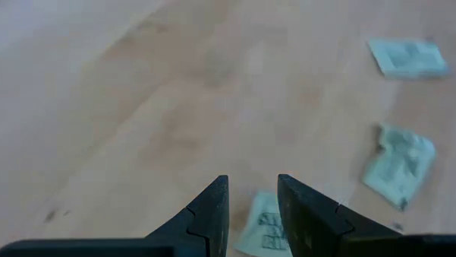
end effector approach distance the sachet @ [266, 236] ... 1.2 centimetres
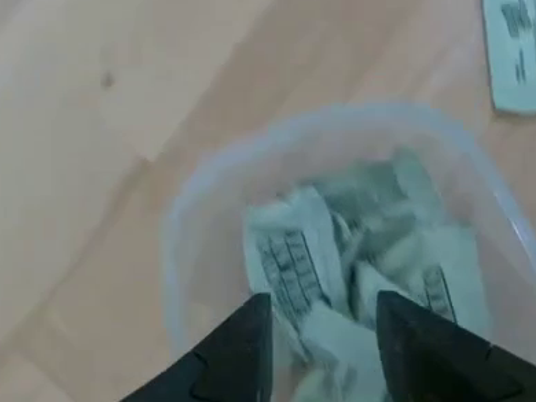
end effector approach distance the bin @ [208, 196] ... 6.7 centimetres
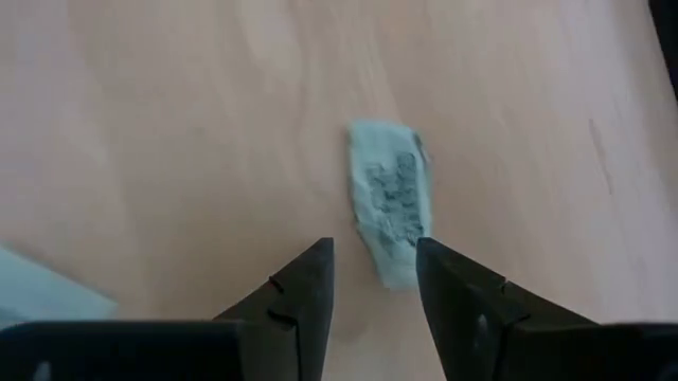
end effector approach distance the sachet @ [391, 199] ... 1.5 centimetres
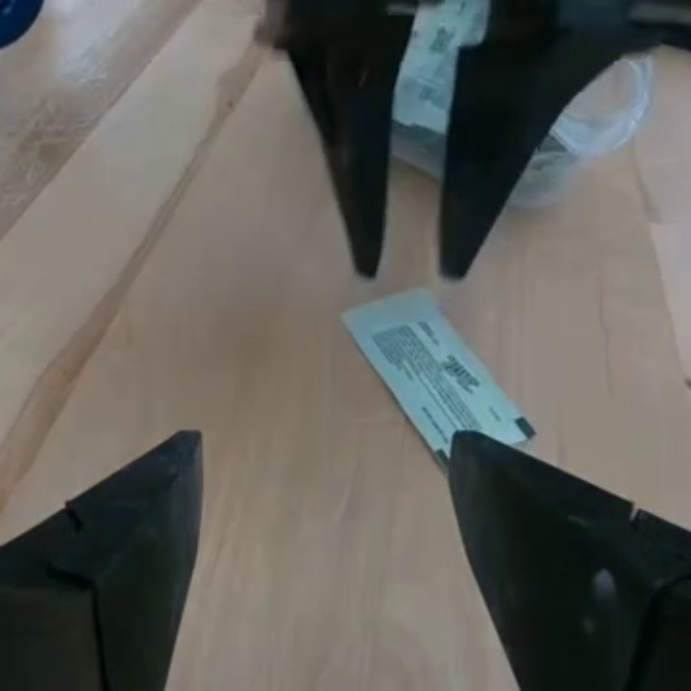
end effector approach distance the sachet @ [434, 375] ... 8.4 centimetres
